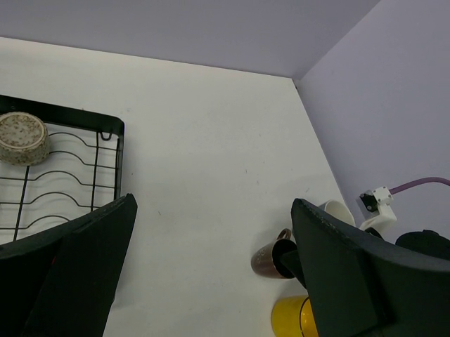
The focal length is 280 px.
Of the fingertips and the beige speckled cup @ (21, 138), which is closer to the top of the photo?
the beige speckled cup @ (21, 138)

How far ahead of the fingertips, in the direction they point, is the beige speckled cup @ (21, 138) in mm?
186

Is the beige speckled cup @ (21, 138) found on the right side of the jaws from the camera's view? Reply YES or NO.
NO

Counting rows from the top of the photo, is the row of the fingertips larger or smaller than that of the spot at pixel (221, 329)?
smaller

